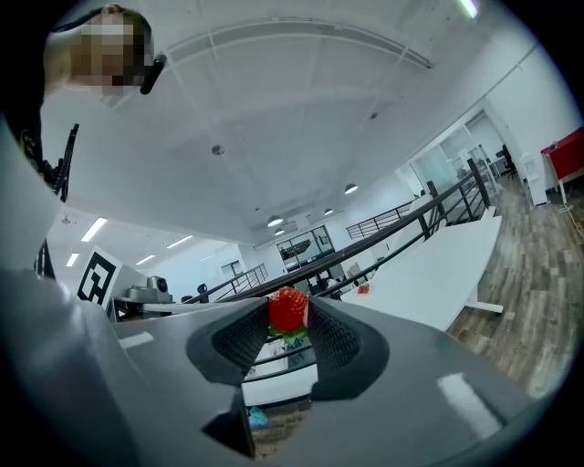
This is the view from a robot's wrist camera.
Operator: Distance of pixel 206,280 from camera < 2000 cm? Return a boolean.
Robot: True
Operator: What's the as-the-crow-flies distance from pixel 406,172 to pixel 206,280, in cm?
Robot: 1362.6
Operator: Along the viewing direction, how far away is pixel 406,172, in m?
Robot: 6.364
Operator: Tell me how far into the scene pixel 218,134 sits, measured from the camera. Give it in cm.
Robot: 289.5
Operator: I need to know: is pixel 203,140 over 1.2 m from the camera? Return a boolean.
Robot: True
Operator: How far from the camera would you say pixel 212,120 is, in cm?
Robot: 248.5
